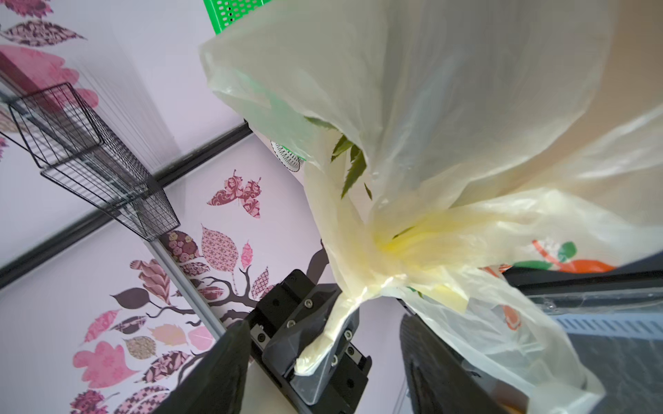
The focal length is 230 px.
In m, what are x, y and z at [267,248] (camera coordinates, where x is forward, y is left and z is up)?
(0.743, 0.179, -0.146)

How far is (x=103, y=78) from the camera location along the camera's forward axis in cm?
46.8

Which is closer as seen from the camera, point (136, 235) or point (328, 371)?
point (328, 371)

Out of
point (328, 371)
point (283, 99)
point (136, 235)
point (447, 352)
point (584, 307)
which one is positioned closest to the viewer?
point (447, 352)

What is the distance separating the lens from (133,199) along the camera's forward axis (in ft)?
2.135

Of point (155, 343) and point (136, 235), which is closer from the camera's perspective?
point (155, 343)

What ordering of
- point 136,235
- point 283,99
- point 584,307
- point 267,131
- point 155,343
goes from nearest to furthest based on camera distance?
point 283,99 < point 267,131 < point 584,307 < point 155,343 < point 136,235

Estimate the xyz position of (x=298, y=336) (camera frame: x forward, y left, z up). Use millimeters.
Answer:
(152, 17, -84)

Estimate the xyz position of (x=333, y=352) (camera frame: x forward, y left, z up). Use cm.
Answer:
(14.6, -0.6, -9.0)

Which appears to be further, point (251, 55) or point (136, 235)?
point (136, 235)

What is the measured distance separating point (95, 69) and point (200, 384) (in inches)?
24.91

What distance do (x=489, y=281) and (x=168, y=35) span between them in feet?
2.200

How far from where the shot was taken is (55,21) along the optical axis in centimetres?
37.4

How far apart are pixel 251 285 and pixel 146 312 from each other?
27.4cm

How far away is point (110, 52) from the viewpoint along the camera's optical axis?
1.470 ft

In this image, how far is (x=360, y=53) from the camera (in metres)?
0.089

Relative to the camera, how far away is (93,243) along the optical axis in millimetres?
650

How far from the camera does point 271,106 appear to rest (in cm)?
9.9

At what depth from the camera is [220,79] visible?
0.096m

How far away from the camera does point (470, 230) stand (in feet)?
0.322

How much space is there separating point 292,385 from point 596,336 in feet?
1.419

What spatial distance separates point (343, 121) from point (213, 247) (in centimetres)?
72.4

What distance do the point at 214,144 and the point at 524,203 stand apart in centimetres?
86.8
